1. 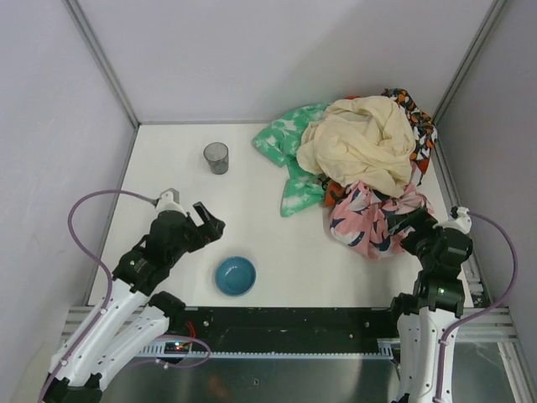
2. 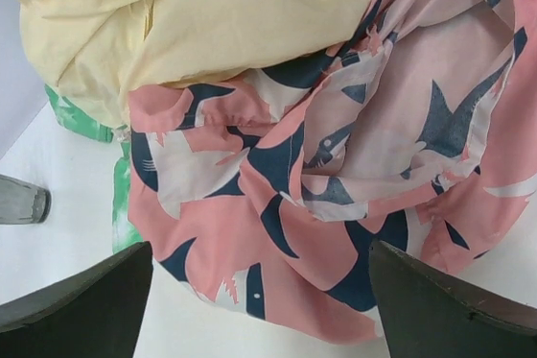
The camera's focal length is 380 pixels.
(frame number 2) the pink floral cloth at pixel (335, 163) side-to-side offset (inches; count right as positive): 2
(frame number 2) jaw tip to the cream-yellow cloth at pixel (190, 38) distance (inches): 7
